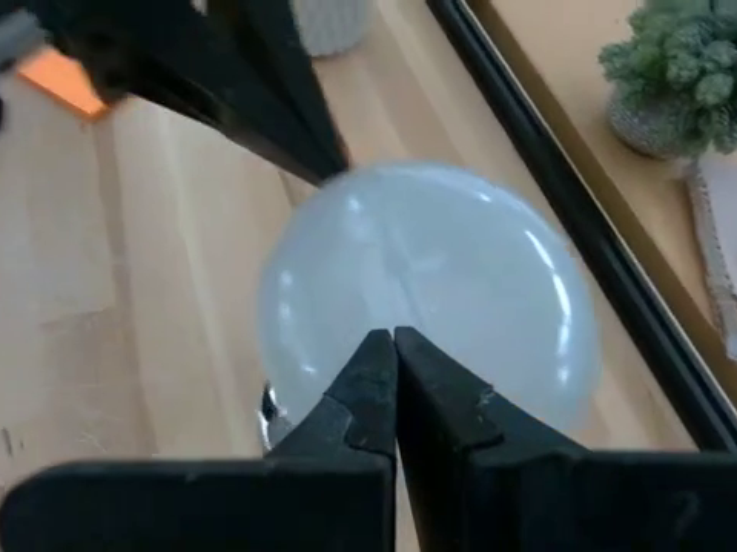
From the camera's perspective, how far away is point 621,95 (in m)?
0.42

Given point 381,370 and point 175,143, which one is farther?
point 175,143

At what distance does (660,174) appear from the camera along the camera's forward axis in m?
0.44

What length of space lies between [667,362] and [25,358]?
38.1 centimetres

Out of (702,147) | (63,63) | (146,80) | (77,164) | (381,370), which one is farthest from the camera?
(702,147)

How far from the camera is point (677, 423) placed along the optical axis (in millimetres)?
321

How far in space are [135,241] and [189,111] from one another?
175mm

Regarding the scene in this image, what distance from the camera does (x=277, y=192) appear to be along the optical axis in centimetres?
34.3

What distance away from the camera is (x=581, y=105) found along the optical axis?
0.47 m

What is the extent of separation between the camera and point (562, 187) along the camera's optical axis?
0.38 metres

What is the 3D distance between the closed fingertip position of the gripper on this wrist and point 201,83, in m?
0.09

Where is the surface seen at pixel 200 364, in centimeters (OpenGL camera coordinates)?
(-9.5, -5.0, -27.7)

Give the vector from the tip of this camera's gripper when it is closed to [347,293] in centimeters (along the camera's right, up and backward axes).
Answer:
(-1.2, 1.3, -3.2)

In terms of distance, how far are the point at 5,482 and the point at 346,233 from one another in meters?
0.22

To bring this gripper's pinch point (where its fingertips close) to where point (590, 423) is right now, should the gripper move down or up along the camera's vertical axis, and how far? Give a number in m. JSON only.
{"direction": "down", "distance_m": 0.072}

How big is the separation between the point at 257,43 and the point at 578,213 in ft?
0.97

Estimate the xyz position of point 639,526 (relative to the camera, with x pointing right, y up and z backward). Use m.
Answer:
(0.019, -0.018, -0.036)

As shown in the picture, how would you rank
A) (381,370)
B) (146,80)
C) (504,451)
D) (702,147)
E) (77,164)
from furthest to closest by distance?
(702,147)
(77,164)
(146,80)
(381,370)
(504,451)

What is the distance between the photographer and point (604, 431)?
1.011 feet

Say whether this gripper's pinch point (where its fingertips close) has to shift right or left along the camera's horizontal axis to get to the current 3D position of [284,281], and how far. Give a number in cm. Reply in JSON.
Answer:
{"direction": "left", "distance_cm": 3.0}

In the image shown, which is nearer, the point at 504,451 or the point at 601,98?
the point at 504,451

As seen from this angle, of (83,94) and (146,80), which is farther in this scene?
(83,94)

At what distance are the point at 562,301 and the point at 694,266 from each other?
1.072 feet

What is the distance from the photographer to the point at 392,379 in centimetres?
8.0

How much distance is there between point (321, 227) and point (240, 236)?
0.607 feet

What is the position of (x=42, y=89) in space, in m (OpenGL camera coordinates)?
(-0.231, 0.132, -0.341)

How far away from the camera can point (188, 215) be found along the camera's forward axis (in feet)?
1.05
